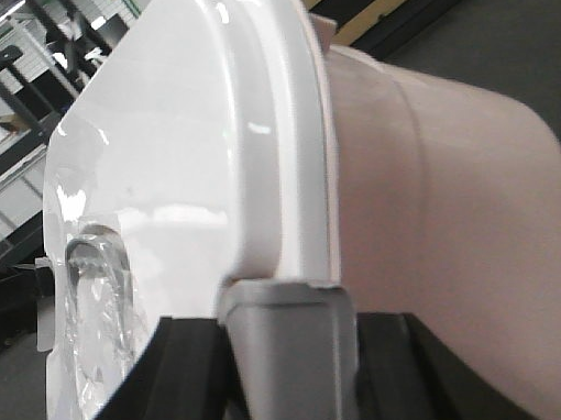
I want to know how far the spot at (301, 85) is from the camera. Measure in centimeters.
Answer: 12.0 cm
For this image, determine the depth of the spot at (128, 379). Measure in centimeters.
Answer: 8.6 cm
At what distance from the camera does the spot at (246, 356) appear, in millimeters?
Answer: 96 mm
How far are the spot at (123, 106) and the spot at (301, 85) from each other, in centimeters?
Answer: 9.3 cm
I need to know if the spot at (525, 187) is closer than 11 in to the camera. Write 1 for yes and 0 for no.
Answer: 1
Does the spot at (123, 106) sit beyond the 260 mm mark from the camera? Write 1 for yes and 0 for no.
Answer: 0
